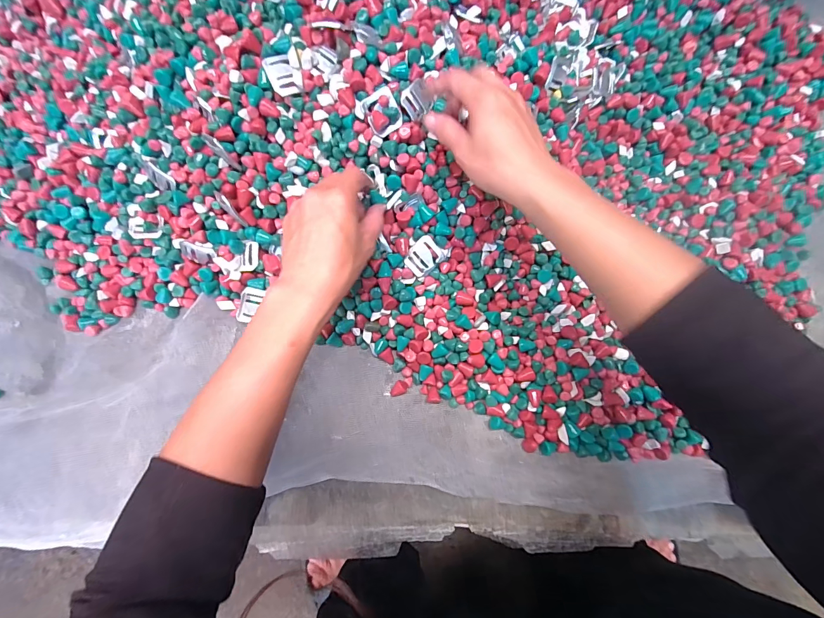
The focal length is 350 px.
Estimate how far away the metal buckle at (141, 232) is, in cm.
34.8
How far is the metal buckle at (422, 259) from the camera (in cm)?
35.0
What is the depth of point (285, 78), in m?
0.302
